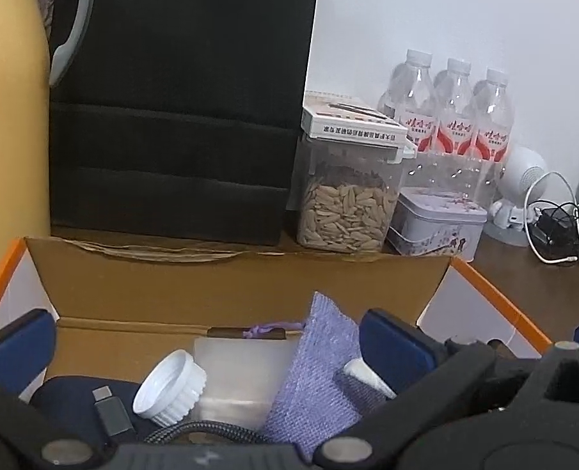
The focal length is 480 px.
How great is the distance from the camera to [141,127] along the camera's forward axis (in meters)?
0.438

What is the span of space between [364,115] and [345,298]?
0.199 meters

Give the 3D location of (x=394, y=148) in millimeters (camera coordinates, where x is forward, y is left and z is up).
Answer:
(452, -103, 82)

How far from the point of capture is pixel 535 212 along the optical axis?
66.9 centimetres

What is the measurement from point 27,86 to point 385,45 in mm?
432

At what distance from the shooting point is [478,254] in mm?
584

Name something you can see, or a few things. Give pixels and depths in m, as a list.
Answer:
- seed container [347, 196]: 0.491 m
- white ribbed cap [170, 388]: 0.208 m
- tin [435, 226]: 0.521 m
- purple knitted cloth [313, 382]: 0.243 m
- open cardboard box [244, 275]: 0.329 m
- black paper bag [180, 75]: 0.429 m

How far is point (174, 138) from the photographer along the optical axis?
449 millimetres

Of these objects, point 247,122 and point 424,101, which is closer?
point 247,122

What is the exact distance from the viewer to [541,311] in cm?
46.8

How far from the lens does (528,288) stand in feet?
1.684

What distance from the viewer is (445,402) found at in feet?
0.256

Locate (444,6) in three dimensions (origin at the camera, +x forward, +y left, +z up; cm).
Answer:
(55.5, -21.5, 29.1)

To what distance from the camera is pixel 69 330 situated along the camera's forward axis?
306 millimetres

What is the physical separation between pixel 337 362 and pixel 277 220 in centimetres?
25.4

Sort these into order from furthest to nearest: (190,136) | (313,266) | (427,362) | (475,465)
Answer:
(190,136) > (313,266) > (427,362) > (475,465)

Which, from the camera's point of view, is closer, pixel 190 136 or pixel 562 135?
pixel 190 136

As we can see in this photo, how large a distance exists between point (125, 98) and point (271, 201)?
0.586ft
